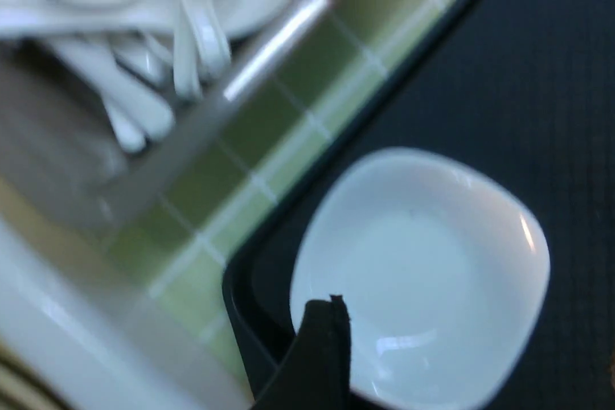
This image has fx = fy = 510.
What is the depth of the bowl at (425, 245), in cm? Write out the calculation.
Real size ≈ 13.4 cm
Opposite edges: (308, 228), (528, 338)
Size in the image = √((528 - 308)² + (338 - 228)²) = 246 px
Depth = focal length · real size / size in the image = 510 · 13.4 / 246 = 27.8 cm
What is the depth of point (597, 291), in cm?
29.5
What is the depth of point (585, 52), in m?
0.293
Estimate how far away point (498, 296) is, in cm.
28.4
